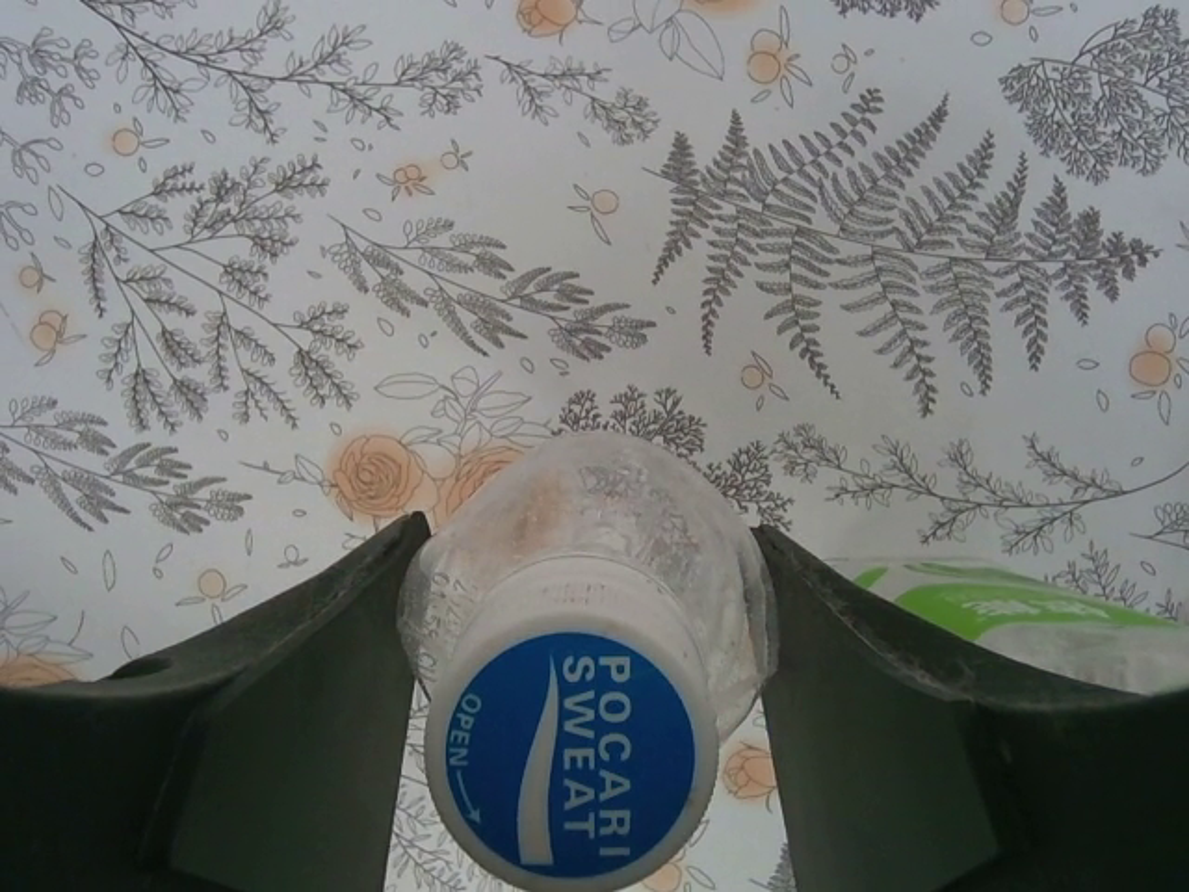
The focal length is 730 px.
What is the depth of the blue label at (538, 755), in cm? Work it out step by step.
Physical size ≈ 2.9 cm
Opposite edges: (446, 755), (693, 755)
Size in pixels = 693 − 446 = 247 px
Distance = focal length × physical size / size in pixels = 730 × 2.9 / 247 = 8.6 cm
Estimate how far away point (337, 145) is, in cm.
23.9
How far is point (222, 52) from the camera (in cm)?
24.0
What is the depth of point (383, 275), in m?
0.238
